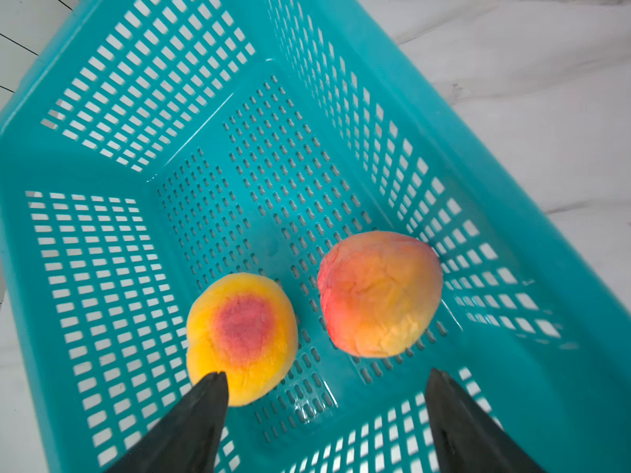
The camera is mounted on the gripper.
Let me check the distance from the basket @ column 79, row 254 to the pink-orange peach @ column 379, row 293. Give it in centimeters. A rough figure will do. The distance of the basket @ column 79, row 254 from the pink-orange peach @ column 379, row 293 is about 24 cm.
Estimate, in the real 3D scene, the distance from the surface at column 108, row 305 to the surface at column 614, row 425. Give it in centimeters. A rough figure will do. Between the surface at column 108, row 305 and the surface at column 614, row 425, the distance is 29 cm.
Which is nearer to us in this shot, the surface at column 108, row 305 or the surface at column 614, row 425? When the surface at column 108, row 305 and the surface at column 614, row 425 are compared by distance to the camera, the closer is the surface at column 614, row 425.
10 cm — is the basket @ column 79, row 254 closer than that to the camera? No
